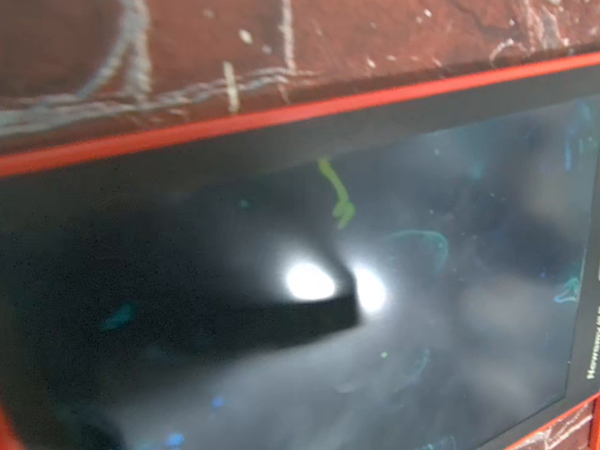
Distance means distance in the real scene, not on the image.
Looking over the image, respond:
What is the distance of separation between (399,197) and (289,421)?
0.068m

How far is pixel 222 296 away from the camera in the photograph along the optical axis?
9.9 centimetres

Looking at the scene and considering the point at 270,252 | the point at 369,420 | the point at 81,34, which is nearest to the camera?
the point at 81,34

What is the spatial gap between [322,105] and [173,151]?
34 mm

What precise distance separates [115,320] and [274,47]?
0.065 m

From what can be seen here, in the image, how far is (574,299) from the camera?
0.497ft

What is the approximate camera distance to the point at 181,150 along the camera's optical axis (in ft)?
0.283

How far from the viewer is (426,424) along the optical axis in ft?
0.458

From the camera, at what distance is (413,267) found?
0.117 m

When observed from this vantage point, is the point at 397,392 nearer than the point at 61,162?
No

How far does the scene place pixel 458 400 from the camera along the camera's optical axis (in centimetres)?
14.3

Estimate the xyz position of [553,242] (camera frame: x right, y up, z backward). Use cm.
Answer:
(9.1, -0.6, -13.8)

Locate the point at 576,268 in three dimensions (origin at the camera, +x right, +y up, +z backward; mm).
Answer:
(106, -16, -147)

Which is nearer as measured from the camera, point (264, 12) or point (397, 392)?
point (264, 12)

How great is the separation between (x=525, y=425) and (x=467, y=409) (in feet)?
0.133

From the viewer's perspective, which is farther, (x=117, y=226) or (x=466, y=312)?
(x=466, y=312)

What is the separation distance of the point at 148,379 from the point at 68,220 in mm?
39

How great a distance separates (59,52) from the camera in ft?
0.255

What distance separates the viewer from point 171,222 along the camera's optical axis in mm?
90

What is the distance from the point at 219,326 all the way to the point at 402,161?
6.1 centimetres

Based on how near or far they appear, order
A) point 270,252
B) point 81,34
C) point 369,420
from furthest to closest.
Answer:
point 369,420 > point 270,252 > point 81,34

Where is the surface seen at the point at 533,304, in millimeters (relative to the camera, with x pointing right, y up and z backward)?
(87, -28, -143)

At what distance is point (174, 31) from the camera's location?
83 mm
